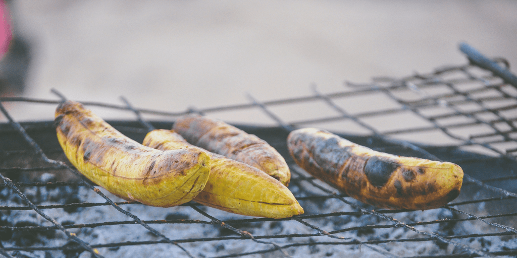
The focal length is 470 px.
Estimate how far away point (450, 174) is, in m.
0.368
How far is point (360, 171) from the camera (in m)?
0.406
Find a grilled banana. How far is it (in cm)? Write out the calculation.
Location: (374, 171)
Edges: (289, 148), (458, 194)
Size in the image = √((458 − 289)² + (194 − 148)²) = 175 px
True size ≈ 15.0 cm
Distance = focal length × true size / size in the image = 470 × 15.0 / 175 = 40.3 cm
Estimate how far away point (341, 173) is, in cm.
42.2
